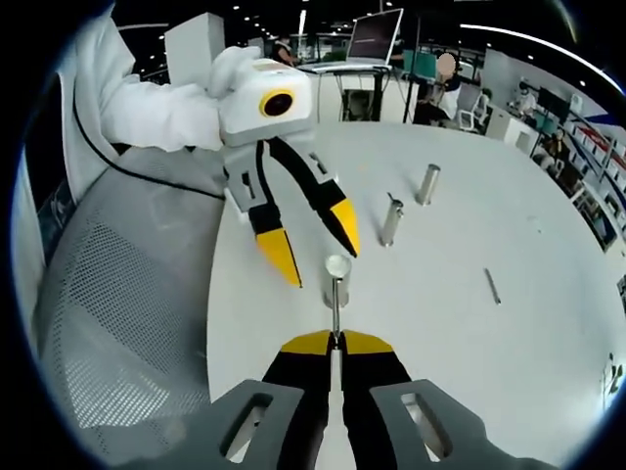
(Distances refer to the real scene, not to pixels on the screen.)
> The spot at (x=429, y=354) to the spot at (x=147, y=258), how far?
0.327 m
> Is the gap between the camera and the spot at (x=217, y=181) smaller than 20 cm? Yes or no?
No
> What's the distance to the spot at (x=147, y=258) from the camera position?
0.182 m
